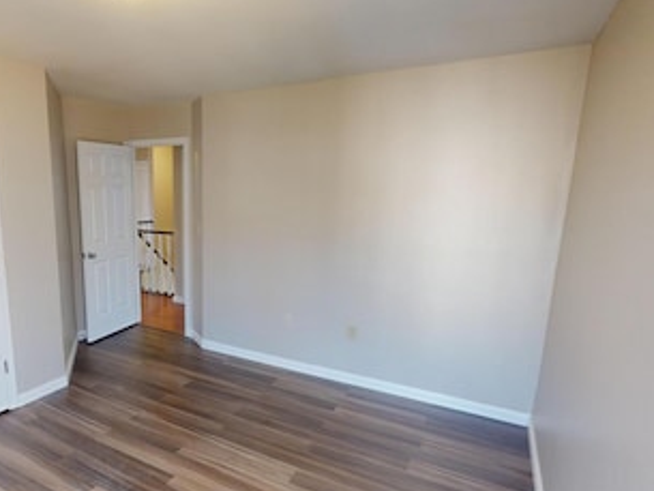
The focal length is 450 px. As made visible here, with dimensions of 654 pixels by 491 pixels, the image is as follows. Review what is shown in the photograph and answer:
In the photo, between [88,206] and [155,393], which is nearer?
[155,393]

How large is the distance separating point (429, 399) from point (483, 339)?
603mm

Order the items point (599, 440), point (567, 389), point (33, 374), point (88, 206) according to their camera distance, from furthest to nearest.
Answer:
point (88, 206), point (33, 374), point (567, 389), point (599, 440)

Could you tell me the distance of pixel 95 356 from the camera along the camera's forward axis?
145 inches

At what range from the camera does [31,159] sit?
268 centimetres

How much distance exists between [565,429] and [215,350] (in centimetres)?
285

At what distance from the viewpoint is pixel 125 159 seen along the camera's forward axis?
170 inches

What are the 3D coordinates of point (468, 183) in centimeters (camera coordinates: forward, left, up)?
(329, -83, 39)

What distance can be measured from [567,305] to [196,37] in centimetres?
242

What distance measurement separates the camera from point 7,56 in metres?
2.45

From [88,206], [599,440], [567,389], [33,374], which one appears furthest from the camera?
[88,206]

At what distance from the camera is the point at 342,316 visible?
3.70m

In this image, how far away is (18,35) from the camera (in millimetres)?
2145

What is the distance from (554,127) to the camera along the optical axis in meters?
3.12

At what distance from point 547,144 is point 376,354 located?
1.78 meters

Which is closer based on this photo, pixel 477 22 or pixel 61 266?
pixel 477 22

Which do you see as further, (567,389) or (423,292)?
(423,292)

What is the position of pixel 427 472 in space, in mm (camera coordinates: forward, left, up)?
(2676, -506, -1297)

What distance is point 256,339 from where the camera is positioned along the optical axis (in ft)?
13.2

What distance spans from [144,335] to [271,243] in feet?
6.05

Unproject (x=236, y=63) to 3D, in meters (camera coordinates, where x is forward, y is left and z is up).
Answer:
(2.98, 0.65, 1.21)

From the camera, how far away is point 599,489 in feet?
5.31

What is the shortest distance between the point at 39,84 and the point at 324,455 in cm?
305
